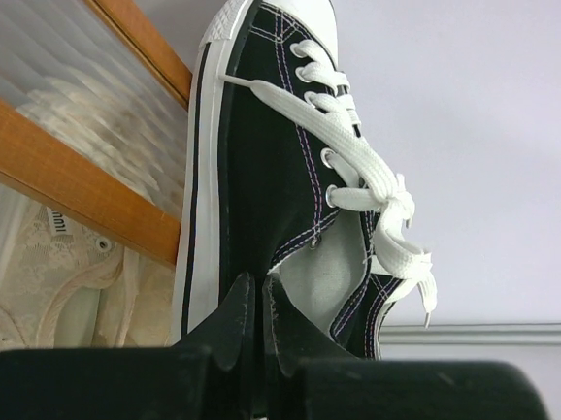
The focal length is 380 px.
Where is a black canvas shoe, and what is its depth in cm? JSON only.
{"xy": [292, 199], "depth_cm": 15.3}
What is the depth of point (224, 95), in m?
0.173
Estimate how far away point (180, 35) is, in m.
0.284
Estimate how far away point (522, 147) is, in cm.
32.8
